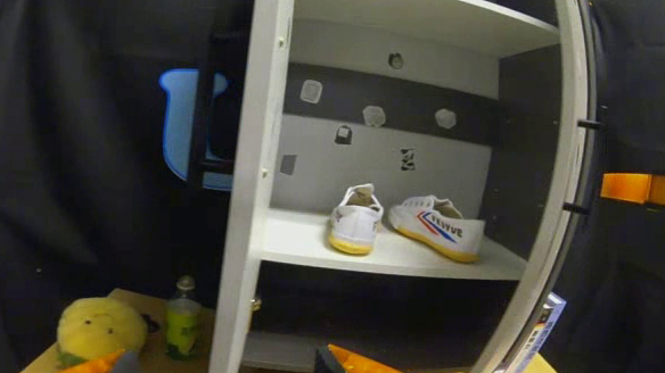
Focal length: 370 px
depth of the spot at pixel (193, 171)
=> 79.0 centimeters
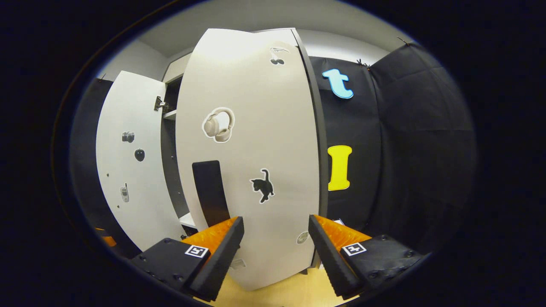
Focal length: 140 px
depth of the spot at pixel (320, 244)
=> 8.7 centimeters
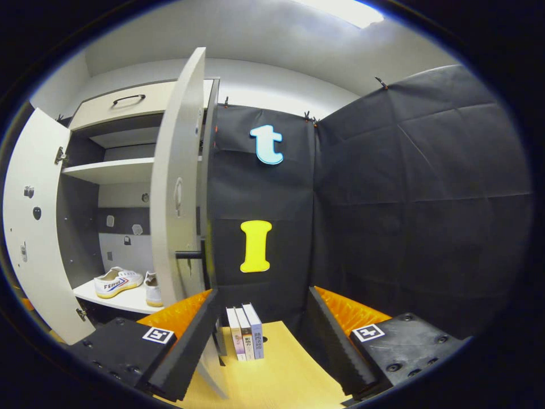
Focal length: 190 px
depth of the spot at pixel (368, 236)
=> 65.5 centimeters
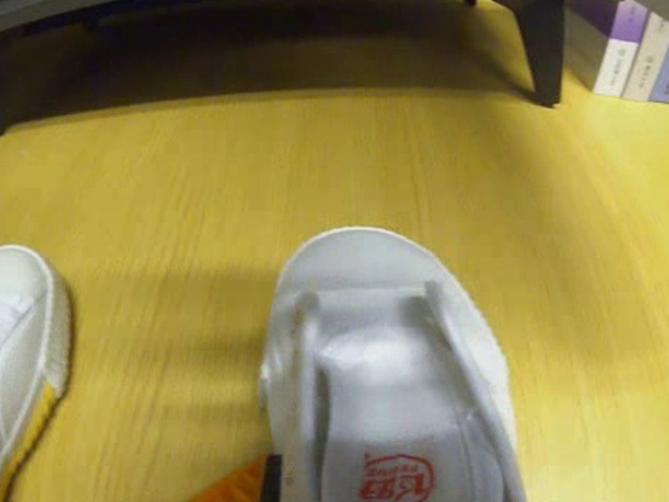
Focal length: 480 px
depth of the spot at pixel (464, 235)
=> 23.1 centimeters
